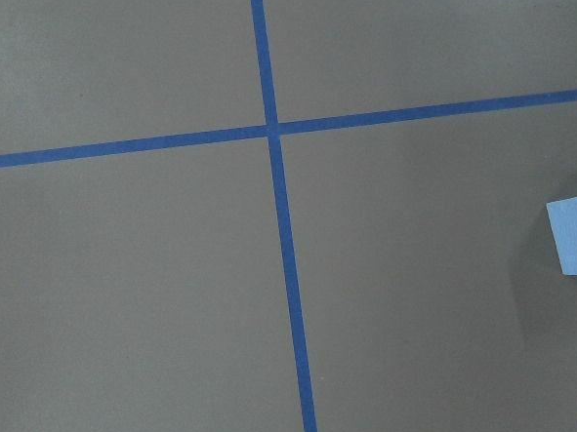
Prompt: If I'm looking through this camera, how far away is pixel (62, 97)? (in mm)
Response: Maybe 377 millimetres.

Prompt: Could you estimate how far pixel (422, 49) is from the camera? (in mm)
Response: About 387 millimetres from the camera.

Prompt: So how far away from us is pixel (207, 161) in this picture? (in mm)
Response: Somewhere near 375 millimetres.

